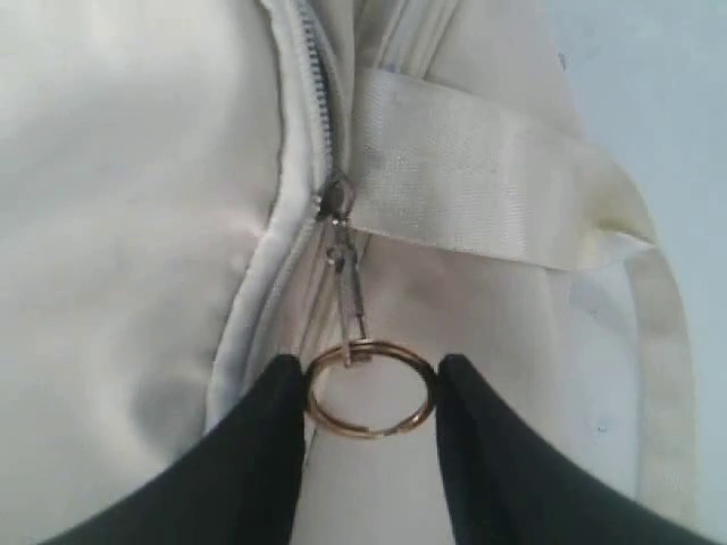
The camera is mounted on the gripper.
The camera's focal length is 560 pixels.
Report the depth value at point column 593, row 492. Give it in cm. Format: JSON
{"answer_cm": 6.5}

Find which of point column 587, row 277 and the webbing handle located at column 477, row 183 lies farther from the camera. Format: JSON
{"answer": "point column 587, row 277"}

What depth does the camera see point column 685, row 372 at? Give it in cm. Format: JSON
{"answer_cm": 21.3}

